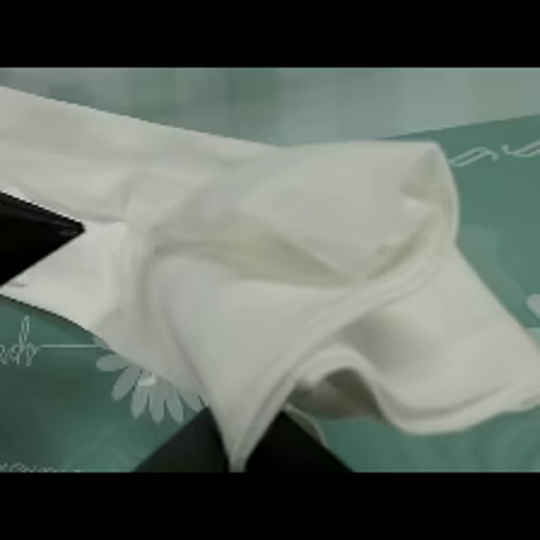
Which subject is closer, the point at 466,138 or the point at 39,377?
the point at 466,138

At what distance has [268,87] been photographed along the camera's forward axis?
384mm

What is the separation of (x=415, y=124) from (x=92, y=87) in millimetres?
254

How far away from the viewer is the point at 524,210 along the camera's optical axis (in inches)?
12.68

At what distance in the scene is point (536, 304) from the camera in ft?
1.062

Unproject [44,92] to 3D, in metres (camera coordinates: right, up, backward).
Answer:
(-0.158, 0.173, -0.462)

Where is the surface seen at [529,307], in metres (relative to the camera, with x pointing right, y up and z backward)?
(0.173, -0.004, -0.326)

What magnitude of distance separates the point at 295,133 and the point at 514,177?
14.0 cm

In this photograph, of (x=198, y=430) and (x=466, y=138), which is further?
(x=466, y=138)

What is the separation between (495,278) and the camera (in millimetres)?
332

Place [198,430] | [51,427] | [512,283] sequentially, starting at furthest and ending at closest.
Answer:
[51,427]
[512,283]
[198,430]

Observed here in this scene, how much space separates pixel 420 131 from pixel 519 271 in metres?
0.103

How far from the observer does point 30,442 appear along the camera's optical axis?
1.534ft

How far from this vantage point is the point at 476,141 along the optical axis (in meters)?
0.331

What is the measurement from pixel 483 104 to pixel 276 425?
264mm

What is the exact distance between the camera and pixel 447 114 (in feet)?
1.107

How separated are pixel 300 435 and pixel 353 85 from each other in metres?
0.277

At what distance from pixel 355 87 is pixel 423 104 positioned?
4.5 centimetres

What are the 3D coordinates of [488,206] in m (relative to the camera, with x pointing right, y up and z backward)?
(0.151, 0.056, -0.330)

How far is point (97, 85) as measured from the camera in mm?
441

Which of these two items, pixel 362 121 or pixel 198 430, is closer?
pixel 198 430

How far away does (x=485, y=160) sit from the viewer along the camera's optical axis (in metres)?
0.329

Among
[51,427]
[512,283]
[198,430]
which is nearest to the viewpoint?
[198,430]
